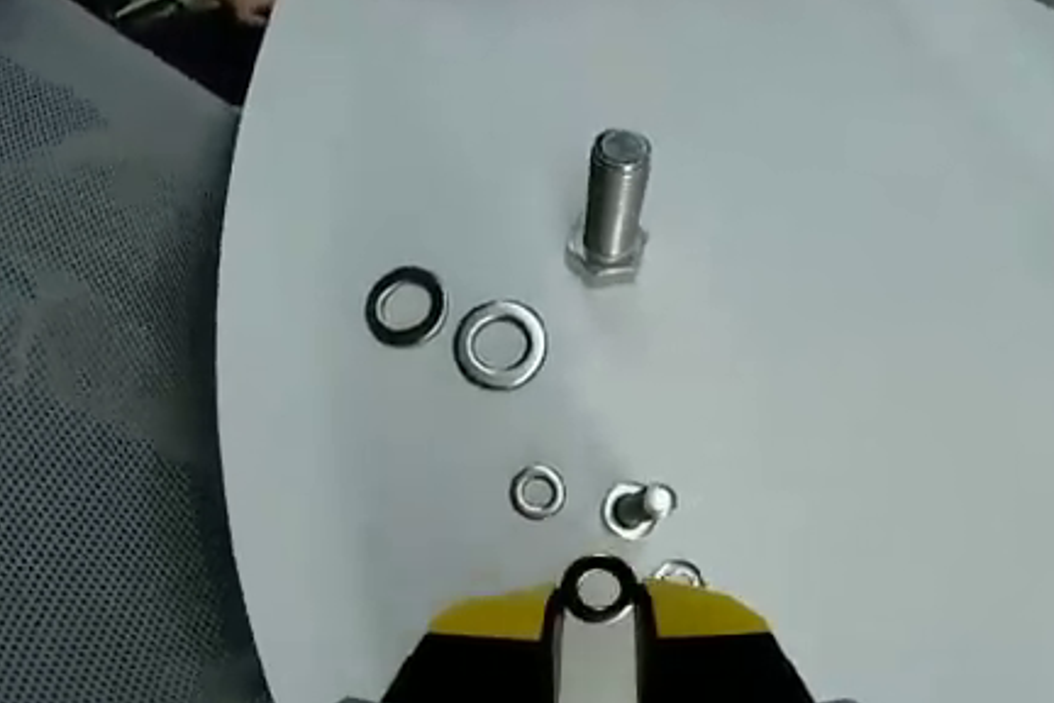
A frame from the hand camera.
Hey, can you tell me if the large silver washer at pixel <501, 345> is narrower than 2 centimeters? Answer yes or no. No
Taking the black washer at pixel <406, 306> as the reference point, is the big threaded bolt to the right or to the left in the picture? Right
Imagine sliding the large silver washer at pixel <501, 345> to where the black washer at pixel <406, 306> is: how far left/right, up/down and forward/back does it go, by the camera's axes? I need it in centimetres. 4.2 centimeters left, then 1.7 centimeters up, then 0.5 centimeters forward
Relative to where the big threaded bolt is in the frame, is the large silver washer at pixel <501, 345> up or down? Down
